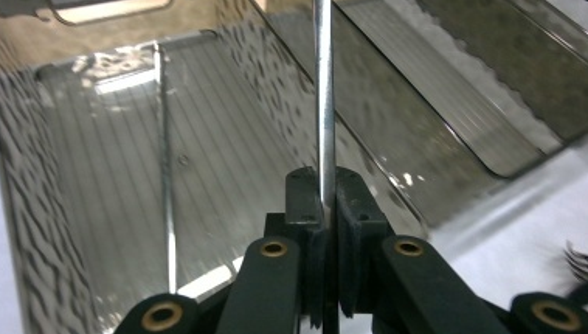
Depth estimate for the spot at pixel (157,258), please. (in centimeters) 19.8 centimeters
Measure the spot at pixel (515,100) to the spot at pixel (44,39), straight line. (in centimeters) 38.9 centimeters
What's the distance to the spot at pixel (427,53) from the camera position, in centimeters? 34.7 centimeters
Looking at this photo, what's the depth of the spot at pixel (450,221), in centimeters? 24.5 centimeters
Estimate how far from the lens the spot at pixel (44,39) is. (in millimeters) 252 millimeters
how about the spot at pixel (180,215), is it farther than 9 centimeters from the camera yes
